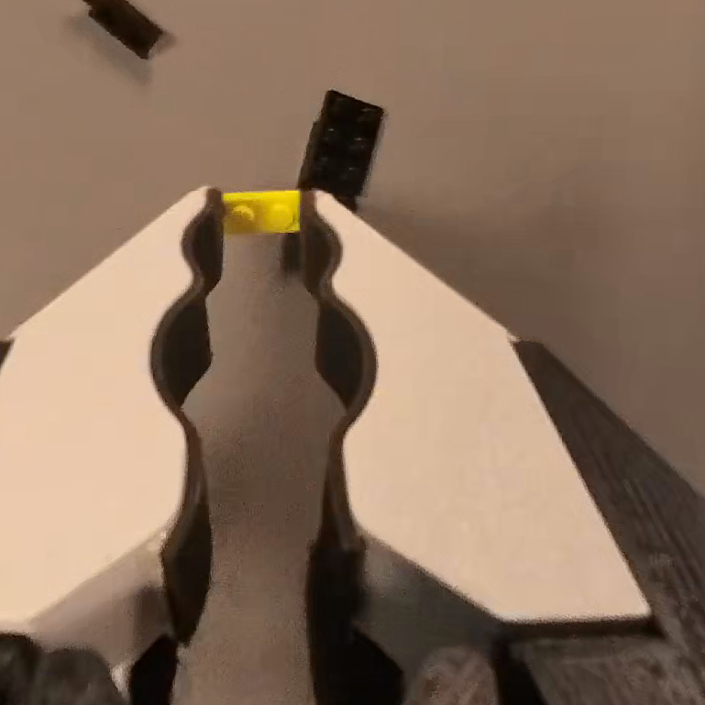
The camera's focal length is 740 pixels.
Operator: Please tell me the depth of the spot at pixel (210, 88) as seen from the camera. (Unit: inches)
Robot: 7.0 in
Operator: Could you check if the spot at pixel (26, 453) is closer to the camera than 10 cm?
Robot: Yes
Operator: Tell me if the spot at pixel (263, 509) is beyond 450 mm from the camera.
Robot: No
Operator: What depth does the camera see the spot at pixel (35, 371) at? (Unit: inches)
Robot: 3.4 in
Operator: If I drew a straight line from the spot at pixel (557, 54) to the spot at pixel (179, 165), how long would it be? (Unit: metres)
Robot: 0.121 m
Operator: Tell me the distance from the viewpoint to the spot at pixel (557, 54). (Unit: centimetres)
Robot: 22.1 cm
